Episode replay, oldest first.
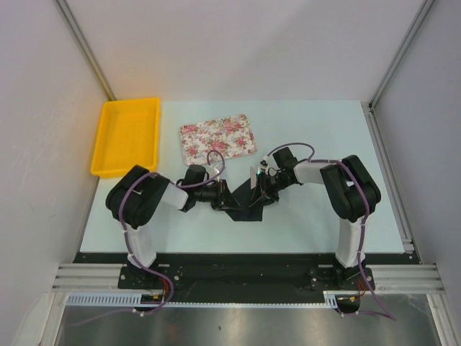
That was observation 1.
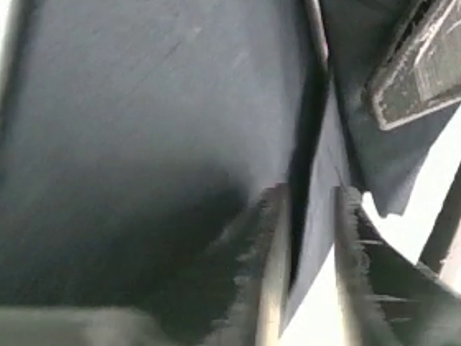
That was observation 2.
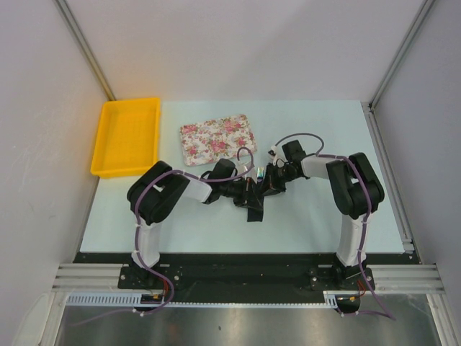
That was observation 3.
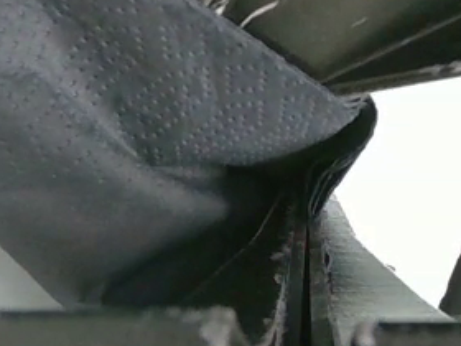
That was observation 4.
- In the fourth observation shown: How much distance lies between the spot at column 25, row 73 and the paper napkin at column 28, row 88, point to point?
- Just about 2 mm.
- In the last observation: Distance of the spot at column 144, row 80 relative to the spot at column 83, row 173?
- Around 19 mm, point to point.
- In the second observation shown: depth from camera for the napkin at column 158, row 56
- Close to 119 mm.
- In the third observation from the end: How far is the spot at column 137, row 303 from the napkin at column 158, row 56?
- Straight line: 50 mm.
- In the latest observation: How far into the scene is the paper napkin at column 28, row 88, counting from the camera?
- Its depth is about 96 mm.
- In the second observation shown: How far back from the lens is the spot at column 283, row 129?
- Its depth is about 162 mm.
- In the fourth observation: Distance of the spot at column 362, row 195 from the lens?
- It's 199 mm away.
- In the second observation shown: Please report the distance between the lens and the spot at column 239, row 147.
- Maybe 147 mm.
